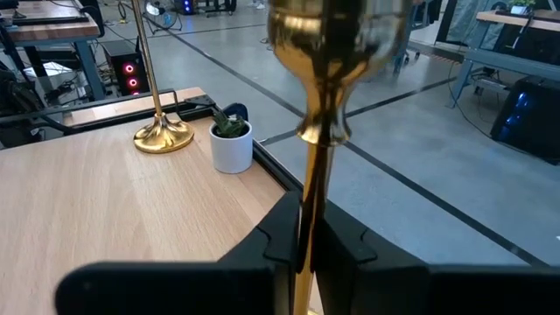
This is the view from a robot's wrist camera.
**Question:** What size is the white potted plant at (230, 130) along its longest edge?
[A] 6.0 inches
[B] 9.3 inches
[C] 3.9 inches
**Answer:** C

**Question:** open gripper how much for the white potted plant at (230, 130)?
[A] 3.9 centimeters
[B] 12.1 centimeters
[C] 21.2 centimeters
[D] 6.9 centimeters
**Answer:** D

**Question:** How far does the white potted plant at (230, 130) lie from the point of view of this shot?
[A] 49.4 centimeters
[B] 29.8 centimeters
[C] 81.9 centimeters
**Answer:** A

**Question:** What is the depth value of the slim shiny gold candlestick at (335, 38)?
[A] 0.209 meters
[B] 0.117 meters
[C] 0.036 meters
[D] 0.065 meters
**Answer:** D

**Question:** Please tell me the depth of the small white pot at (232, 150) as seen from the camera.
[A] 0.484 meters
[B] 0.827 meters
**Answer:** A

